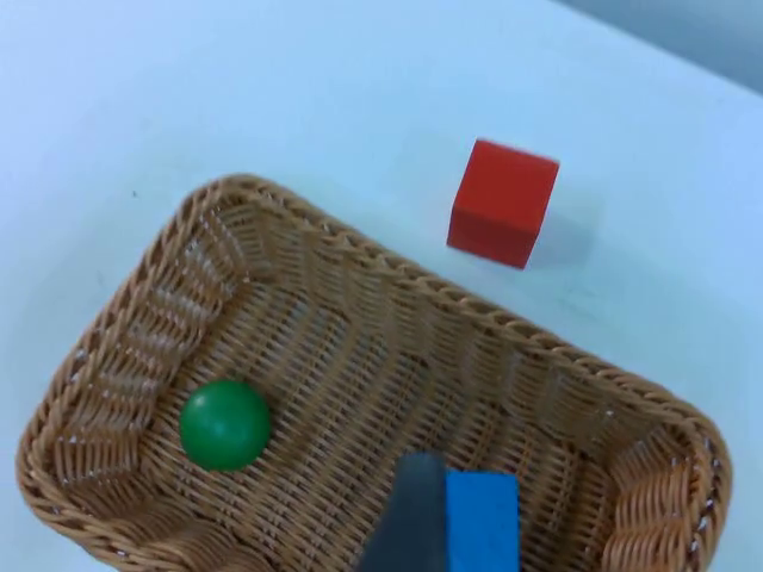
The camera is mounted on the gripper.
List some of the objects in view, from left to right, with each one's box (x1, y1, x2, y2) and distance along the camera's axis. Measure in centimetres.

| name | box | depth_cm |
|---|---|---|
| brown wicker basket | [17, 175, 731, 572] | 40.5 |
| green ball | [180, 379, 271, 471] | 36.2 |
| red cube | [447, 139, 559, 268] | 39.6 |

